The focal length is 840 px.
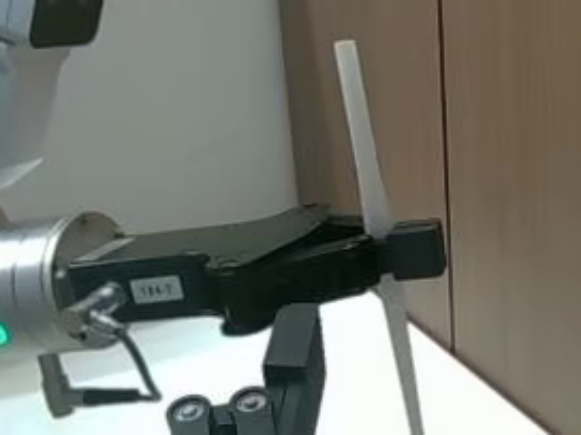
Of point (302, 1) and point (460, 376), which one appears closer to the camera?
point (460, 376)

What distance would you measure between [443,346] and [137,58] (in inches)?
17.18

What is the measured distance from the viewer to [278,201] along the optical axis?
100.9 centimetres

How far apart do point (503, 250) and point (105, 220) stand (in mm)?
322

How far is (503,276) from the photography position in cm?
60.3

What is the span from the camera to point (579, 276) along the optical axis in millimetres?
511

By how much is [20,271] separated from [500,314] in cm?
37.7

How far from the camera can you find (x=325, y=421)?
25.69 inches

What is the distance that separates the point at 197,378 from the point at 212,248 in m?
0.43

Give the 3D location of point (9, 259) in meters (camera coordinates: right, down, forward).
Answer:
(-0.107, 0.016, 0.350)

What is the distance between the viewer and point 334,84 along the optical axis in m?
0.83

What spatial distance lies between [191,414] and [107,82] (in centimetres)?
78.6

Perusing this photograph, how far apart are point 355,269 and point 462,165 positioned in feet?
1.12

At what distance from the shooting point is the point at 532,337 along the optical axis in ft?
1.90

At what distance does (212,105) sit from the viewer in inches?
37.19

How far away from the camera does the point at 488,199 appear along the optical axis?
601 millimetres

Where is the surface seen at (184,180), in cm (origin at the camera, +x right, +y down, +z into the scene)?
(-11.3, -4.1, 96.6)

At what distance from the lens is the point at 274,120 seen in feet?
3.19

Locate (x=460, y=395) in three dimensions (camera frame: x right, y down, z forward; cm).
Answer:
(13.3, 14.0, 64.8)
